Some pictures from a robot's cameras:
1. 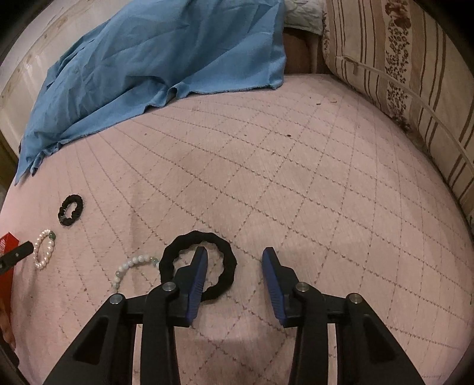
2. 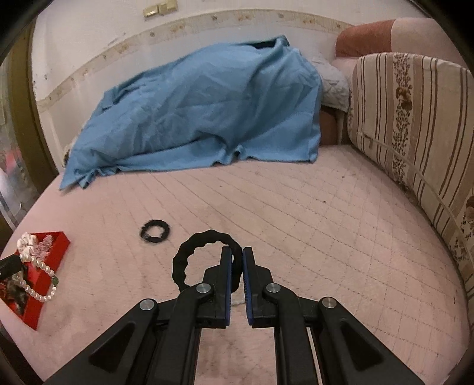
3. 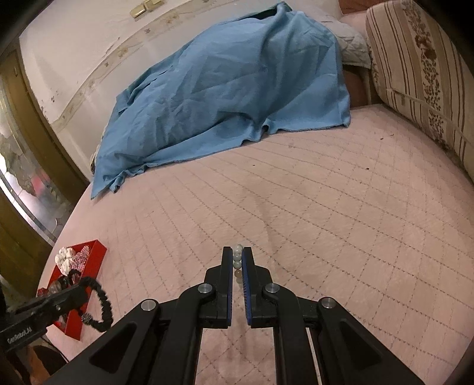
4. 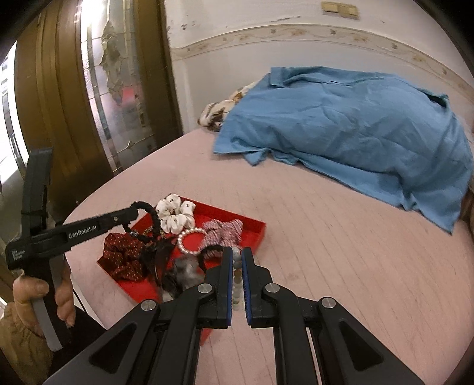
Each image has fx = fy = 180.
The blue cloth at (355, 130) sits 41.3 centimeters from the camera.
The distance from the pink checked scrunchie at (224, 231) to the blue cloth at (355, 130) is 46.7 centimeters.
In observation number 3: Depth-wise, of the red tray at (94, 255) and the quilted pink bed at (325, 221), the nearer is the quilted pink bed.
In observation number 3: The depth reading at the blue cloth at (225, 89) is 39.9 centimeters.
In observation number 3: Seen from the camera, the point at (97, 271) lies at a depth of 29.6 centimeters.
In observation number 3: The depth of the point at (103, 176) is 62.0 centimeters.
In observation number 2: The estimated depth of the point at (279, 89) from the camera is 42.5 centimeters.
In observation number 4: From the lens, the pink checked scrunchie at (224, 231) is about 31.7 centimeters away.
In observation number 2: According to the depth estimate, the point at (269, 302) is 6.9 centimeters from the camera.
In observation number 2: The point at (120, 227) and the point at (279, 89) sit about 53.0 centimeters from each other.
